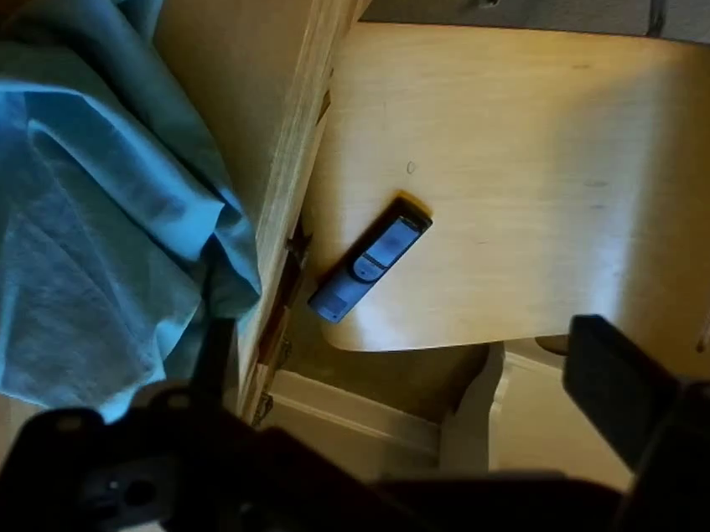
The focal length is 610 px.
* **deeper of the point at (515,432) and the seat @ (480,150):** the point at (515,432)
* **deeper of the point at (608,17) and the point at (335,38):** the point at (608,17)
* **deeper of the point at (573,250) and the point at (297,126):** the point at (573,250)
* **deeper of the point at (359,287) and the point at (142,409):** the point at (359,287)
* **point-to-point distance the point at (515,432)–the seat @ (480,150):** 71.7 cm
